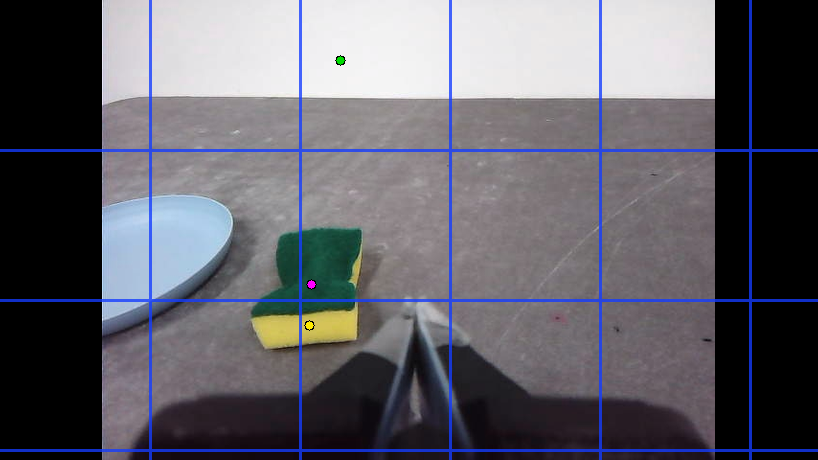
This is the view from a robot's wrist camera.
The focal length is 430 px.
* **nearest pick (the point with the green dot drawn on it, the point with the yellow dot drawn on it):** point with the yellow dot drawn on it
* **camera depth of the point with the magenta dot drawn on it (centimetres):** 29.7
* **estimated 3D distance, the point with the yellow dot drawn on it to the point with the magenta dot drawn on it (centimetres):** 3.1
